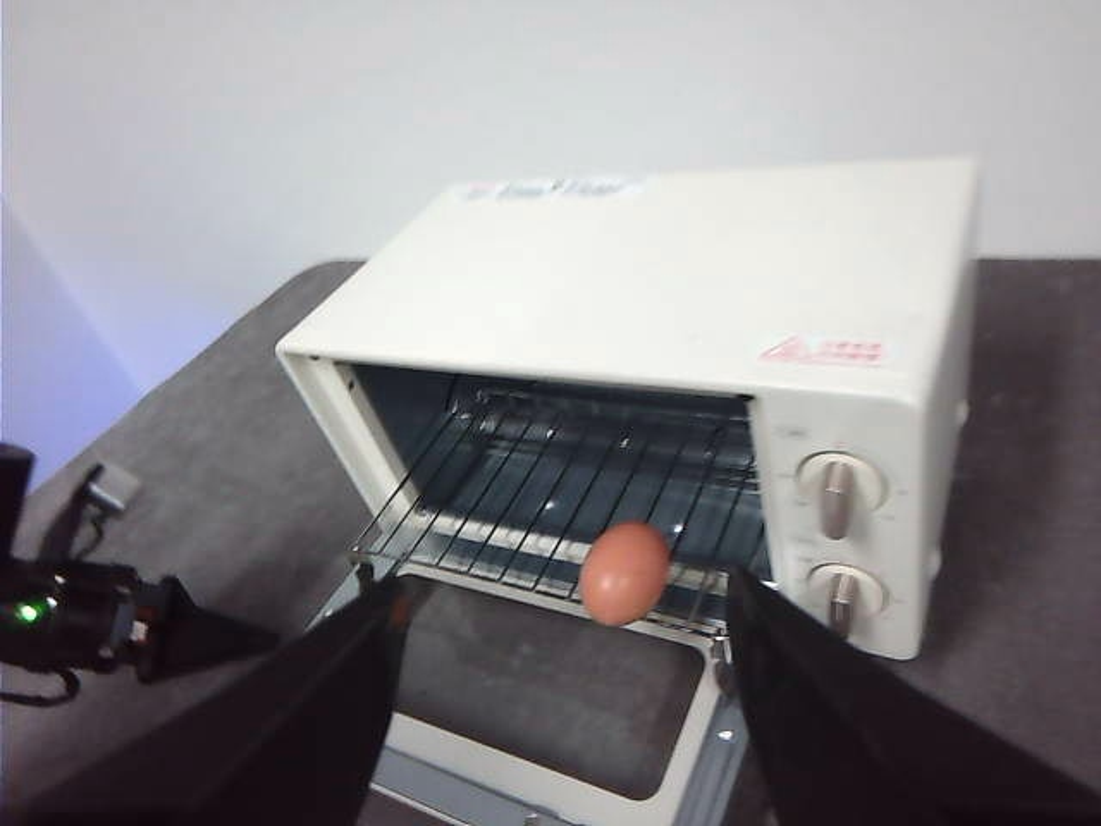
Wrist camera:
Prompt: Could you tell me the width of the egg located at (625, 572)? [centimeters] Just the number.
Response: 4.6

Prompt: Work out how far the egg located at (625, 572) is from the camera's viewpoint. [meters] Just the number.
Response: 0.414

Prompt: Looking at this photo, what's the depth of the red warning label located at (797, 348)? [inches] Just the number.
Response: 13.4

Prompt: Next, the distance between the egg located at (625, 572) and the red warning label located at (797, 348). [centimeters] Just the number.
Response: 15.2

